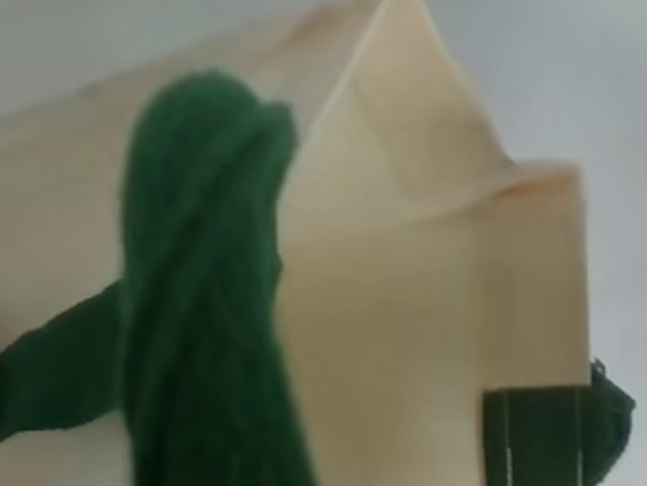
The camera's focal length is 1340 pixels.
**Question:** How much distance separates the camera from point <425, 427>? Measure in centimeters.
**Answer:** 47.7 centimeters

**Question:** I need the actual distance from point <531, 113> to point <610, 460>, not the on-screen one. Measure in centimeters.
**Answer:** 14.9 centimeters

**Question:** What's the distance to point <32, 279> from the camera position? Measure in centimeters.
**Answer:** 45.0 centimeters

